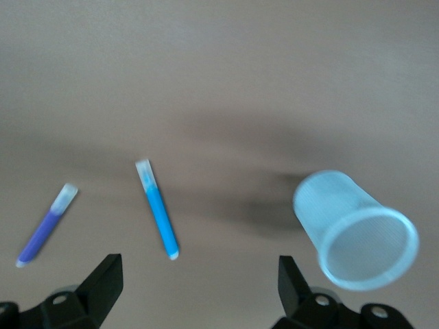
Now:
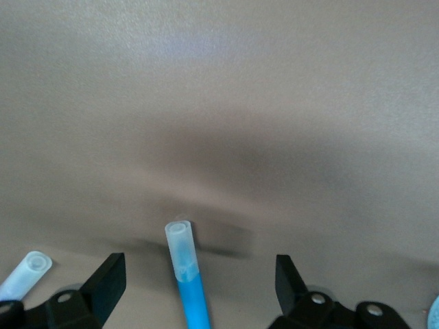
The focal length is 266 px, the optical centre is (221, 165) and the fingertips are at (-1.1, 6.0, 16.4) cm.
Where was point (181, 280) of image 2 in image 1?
[147, 192]
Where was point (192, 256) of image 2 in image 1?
[151, 177]
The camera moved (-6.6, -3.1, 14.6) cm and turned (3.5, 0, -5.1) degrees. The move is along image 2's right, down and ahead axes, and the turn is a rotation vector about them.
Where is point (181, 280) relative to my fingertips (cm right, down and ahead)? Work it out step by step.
Same point in image 1: (147, 192)
Lens distortion: small
Corrected for the turn = (147, 192) rotated by (-3.5, 0, 5.1) degrees = (144, 202)
Parallax in y = 202 − 280 = -78 px
Pixels from centre = 202 − 165 = 37 px
Depth = (focal length × move down − pixels from centre × move ahead) ÷ parallax = (266 × (-3.1) − 37 × 14.6) ÷ (-78) = (-824.6 − 540.2) ÷ (-78) = -1364.8 ÷ (-78) = 17.5 cm
Right of the camera = (x − centre x) × depth ÷ focal length = (181 − 221) × 17.5 ÷ 266 = -2.6 cm
Down from the camera = (y − centre y) × depth ÷ focal length = (280 − 165) × 17.5 ÷ 266 = 7.6 cm
Offset = (right, down, depth) − fingertips = (-2.6, 7.6, 17.5) − (-1.1, 6.0, 16.4) = (-1.5, 1.6, 1.1) cm
If I closed now, would that point be between the fingertips? maybe
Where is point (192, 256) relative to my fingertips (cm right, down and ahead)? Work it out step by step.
Same point in image 1: (151, 177)
Lens distortion: small
Corrected for the turn = (151, 177) rotated by (-3.5, 0, 5.1) degrees = (149, 187)
Parallax in y = 187 − 256 = -69 px
Pixels from centre = 187 − 165 = 22 px
Depth = (focal length × move down − pixels from centre × move ahead) ÷ parallax = (266 × (-3.1) − 22 × 14.6) ÷ (-69) = (-824.6 − 321.2) ÷ (-69) = -1145.8 ÷ (-69) = 16.6 cm
Right of the camera = (x − centre x) × depth ÷ focal length = (192 − 221) × 16.6 ÷ 266 = -1.8 cm
Down from the camera = (y − centre y) × depth ÷ focal length = (256 − 165) × 16.6 ÷ 266 = 5.7 cm
Offset = (right, down, depth) − fingertips = (-1.8, 5.7, 16.6) − (-1.1, 6.0, 16.4) = (-0.7, -0.3, 0.2) cm
If I closed now, would that point be between the fingertips? yes
